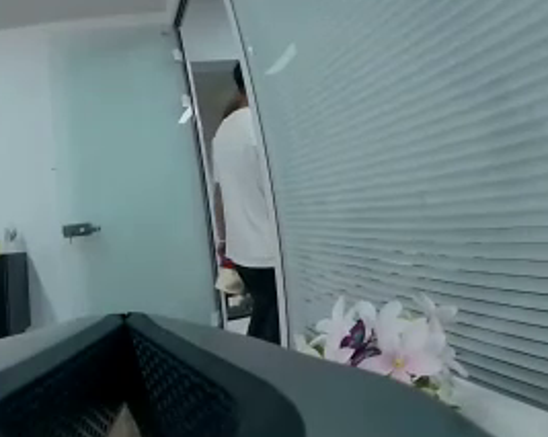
In terms of distance from the camera, does the point at <138, 46> exceed the point at <341, 314>? Yes or no?
Yes.
Tell me how far it is between the point at <138, 46> and the point at <335, 286>. Measure in feet.
It comes to 6.1 ft.
What depth does the camera see the point at <335, 286> at, in feet?
Estimated at 2.9 ft.
Depth order question: does the point at <27, 197> come after the point at <152, 78> going away from the camera? Yes or no?
No.
What depth does the camera see the point at <87, 263> at, in feet?
5.4 ft from the camera.
Please tell me the depth of the point at <177, 17> as seen from the camera. Measure in feet.
I'd estimate 5.8 ft.
